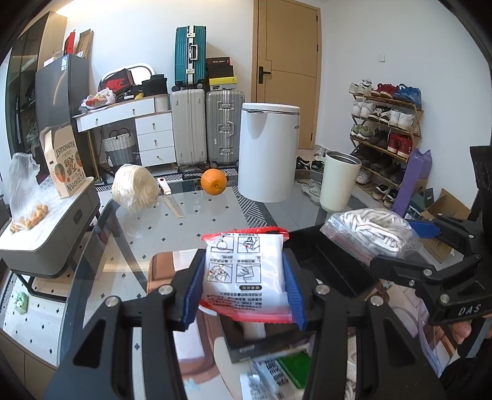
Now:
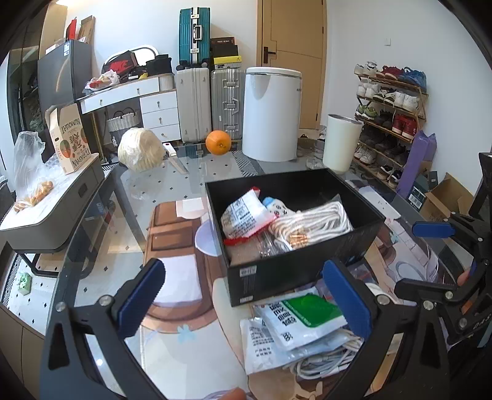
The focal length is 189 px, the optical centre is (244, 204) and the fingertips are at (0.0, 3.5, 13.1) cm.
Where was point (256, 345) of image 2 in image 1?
[255, 399]
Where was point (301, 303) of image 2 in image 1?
[294, 363]
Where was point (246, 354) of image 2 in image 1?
out of view
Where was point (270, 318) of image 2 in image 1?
[266, 377]
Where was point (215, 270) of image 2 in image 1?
[215, 329]
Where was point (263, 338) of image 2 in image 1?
[260, 394]
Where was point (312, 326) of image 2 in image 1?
[301, 388]
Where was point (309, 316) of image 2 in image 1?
[300, 378]
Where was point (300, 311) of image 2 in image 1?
[293, 372]
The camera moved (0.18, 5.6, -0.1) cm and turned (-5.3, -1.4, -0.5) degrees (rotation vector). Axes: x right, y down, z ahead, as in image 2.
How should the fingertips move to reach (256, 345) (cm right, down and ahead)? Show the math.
In image 1: (255, 399)
Lens distortion: too large to triangulate
Estimated depth ≈ 11.5 cm
Right of the camera ≈ 0.9 cm
Down from the camera ≈ 10.7 cm
From the fingertips = (right, down, depth) − fingertips = (0.9, 10.7, 11.5) − (0.0, 3.5, 13.1) = (0.9, 7.2, -1.6) cm
If I closed now, would that point be between the fingertips? no
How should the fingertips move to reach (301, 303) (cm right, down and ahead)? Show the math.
In image 1: (294, 363)
Lens distortion: too large to triangulate
Estimated depth ≈ 14.7 cm
Right of the camera ≈ 5.1 cm
Down from the camera ≈ 8.8 cm
From the fingertips = (right, down, depth) − fingertips = (5.1, 8.8, 14.7) − (0.0, 3.5, 13.1) = (5.1, 5.3, 1.6) cm
If I closed now, would that point be between the fingertips? no
